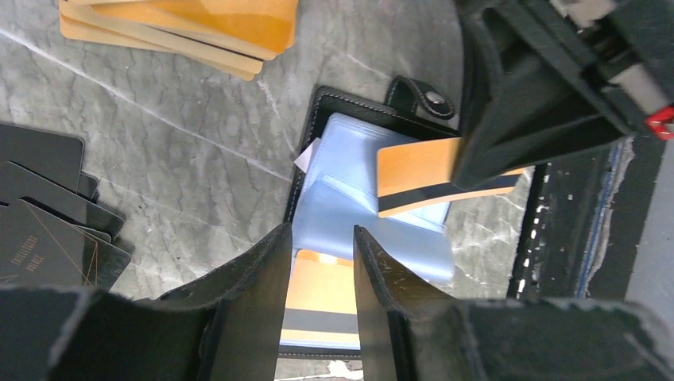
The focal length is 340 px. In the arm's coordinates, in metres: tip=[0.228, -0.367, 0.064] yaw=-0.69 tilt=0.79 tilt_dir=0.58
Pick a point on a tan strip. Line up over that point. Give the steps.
Tan strip: pixel (300, 333)
Going straight down, the gripper lands at: (306, 217)
Error right in the picture ~ -0.001 m
Error up in the picture ~ -0.071 m
Picture right, in the arm's axes = (cos(yaw), sin(yaw)) = (cos(-0.69), sin(-0.69)) = (0.771, -0.637)
Picture up, in the arm's axes = (-sin(yaw), cos(yaw)) = (0.637, 0.771)
Move = error right * picture right + error up * picture up = -0.001 * (0.771, -0.637) + (-0.071) * (0.637, 0.771) = (-0.046, -0.054) m
Goal = tip + move = (0.228, -0.367) + (-0.046, -0.054) = (0.182, -0.421) m
Length of the move = sqrt((-0.046)**2 + (-0.054)**2) = 0.071 m
Already lined up (within 0.02 m)? 0.071 >= 0.02, so no
